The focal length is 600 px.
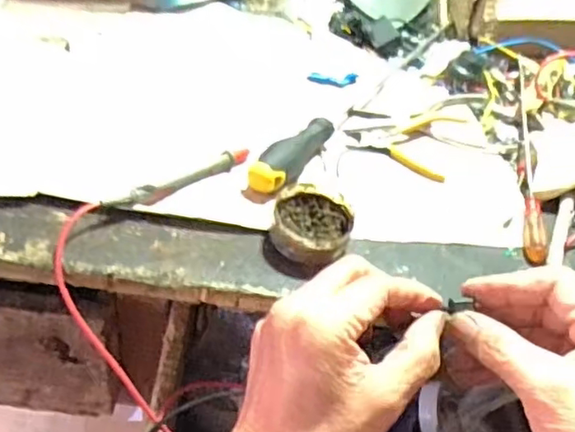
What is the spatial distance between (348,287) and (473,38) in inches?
17.18

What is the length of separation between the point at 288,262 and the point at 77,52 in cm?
31.1

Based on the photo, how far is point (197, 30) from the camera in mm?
617

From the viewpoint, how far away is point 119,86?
0.523 meters

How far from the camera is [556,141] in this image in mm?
505

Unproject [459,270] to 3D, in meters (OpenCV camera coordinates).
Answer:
(0.118, 0.038, 0.412)

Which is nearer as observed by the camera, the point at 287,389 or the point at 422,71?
the point at 287,389

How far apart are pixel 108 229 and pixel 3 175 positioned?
0.295 feet

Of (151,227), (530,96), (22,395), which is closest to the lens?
(151,227)

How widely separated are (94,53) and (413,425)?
0.436m

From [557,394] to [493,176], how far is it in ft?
0.806

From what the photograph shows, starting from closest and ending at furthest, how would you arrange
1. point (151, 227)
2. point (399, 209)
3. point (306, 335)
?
point (306, 335) → point (151, 227) → point (399, 209)

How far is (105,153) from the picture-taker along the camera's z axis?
45.6cm

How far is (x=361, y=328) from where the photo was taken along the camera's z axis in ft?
0.969

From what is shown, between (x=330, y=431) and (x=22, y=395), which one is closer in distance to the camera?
(x=330, y=431)

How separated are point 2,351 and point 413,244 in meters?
0.320

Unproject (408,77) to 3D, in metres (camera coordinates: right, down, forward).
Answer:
(0.121, -0.139, 0.598)

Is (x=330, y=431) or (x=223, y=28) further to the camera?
(x=223, y=28)

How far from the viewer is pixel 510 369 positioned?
0.972 feet

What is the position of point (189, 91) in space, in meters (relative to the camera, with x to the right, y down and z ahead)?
(-0.089, -0.113, 0.539)

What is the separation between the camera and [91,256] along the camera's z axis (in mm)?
370

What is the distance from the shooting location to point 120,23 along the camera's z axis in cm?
60.4

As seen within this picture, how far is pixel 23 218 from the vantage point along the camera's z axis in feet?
1.268
